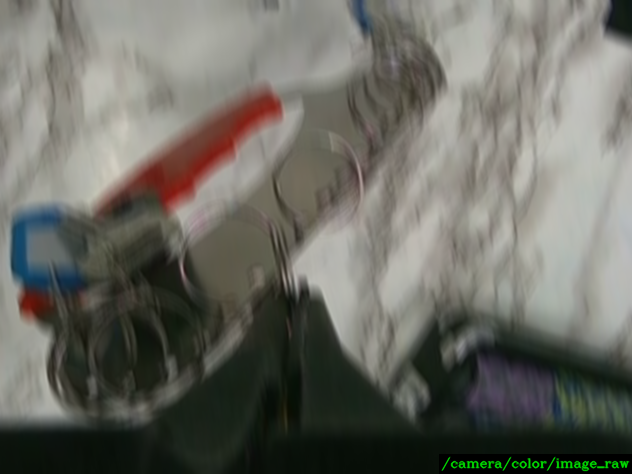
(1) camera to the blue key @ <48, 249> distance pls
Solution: ~153 millimetres.
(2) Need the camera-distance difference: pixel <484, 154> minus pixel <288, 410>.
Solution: ~290 millimetres.
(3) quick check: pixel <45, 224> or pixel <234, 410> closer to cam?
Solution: Pixel <234, 410>.
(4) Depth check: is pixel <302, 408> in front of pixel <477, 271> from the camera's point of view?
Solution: Yes.
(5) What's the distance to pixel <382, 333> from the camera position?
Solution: ~411 millimetres.
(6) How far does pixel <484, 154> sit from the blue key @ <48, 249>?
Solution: ~277 millimetres.
